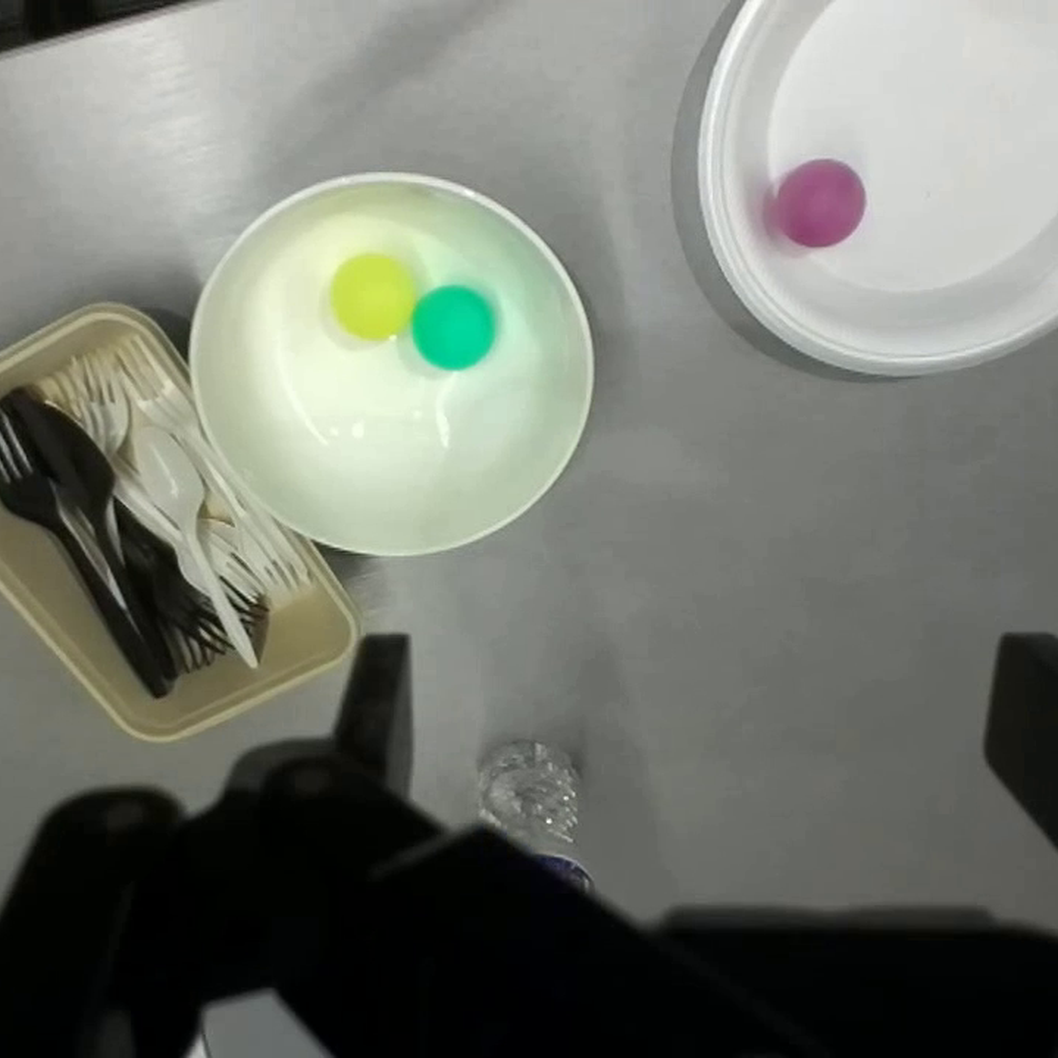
- Estimate how far from the lens the pink ball at x=817, y=204 is. In cm, please. Leave out the unit.
= 49
- what is distance between the yellow ball at x=373, y=294 and the flat white plate at x=911, y=351
In cm, please. Leave out the unit.
= 27
- Is the width of the yellow ball at x=373, y=294 above 9 centimetres? Reply YES or NO.
= NO
- narrower than 2 centimetres, the green ball at x=454, y=326? Reply YES or NO.
= NO
